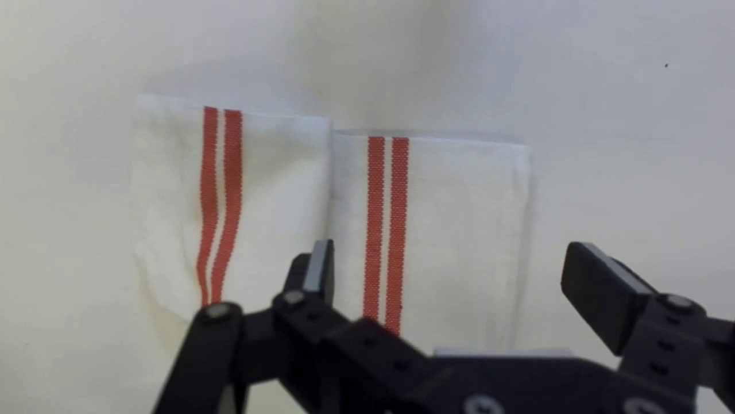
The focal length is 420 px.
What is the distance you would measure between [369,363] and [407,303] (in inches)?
7.65

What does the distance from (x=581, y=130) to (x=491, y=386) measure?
201 millimetres

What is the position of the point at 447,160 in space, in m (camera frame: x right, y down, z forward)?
(0.047, -0.029, 0.254)

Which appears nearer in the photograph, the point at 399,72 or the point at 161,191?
the point at 399,72

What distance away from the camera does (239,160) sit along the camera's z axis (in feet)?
0.83

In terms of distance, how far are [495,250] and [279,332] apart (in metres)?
0.18

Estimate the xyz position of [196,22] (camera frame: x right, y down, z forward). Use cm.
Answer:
(-11.2, -12.1, 27.3)

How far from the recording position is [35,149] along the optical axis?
0.31 m

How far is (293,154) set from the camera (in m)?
0.25

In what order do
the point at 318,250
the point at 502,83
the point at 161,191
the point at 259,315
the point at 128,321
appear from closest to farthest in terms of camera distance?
the point at 259,315, the point at 318,250, the point at 502,83, the point at 161,191, the point at 128,321

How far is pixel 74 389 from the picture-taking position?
1.157ft

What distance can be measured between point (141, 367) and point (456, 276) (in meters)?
0.26

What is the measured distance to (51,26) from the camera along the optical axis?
29.3 centimetres

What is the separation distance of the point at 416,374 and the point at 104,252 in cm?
31.5

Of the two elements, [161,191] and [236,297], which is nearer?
[236,297]

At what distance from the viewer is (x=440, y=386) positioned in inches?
3.01

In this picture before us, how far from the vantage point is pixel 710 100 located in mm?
223

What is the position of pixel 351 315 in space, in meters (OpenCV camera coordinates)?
(-0.012, 0.072, 0.285)

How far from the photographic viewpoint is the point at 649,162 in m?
0.23

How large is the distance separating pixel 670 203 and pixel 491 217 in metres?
0.10

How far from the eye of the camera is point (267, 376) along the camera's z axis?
0.370 ft

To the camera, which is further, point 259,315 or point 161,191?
point 161,191

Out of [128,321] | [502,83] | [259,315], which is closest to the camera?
[259,315]
